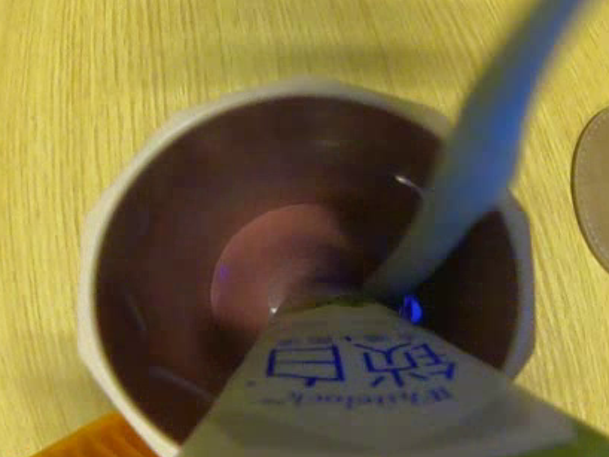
The image puts the spot at [542, 393] at a depth of 22.9 cm.
The spot at [432, 37] and the spot at [6, 262] are 29.3 cm apart.
Measured from the camera, the spot at [185, 70] is 25.4 cm away.
